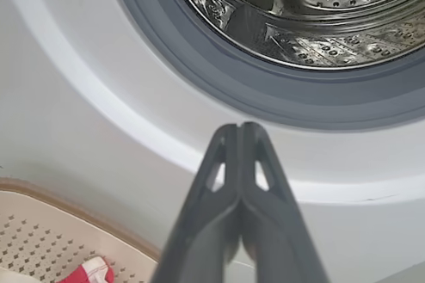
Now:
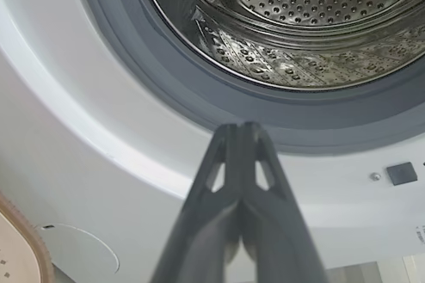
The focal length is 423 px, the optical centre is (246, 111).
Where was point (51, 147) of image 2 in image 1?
[175, 190]
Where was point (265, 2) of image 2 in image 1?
out of view
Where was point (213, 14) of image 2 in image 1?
[285, 24]
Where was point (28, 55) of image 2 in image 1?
[130, 115]
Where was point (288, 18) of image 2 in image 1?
[359, 0]
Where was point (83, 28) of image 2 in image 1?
[165, 76]
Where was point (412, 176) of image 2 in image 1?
out of view
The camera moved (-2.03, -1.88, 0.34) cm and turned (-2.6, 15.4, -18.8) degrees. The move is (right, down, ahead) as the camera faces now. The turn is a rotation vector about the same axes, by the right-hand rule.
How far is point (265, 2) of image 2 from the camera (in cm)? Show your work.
In image 1: out of view, so can't triangulate
Depth ≈ 72.3 cm
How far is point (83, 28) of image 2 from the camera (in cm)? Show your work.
In image 1: (165, 76)
Lens distortion: small
Corrected for the turn = (165, 76) rotated by (2.6, -15.4, 18.8) degrees = (60, 6)
Shift in x = 60 − 83 = -23 px
Pixels from centre = 60 − 246 = -186 px
Depth = (focal length × move right − pixels from centre × move ahead) / shift = (423 × (-2.03) − (-186) × 0.34) / (-23) = (-858.69 − (-63.24)) / (-23) = -795.45 / (-23) = 34.6 cm
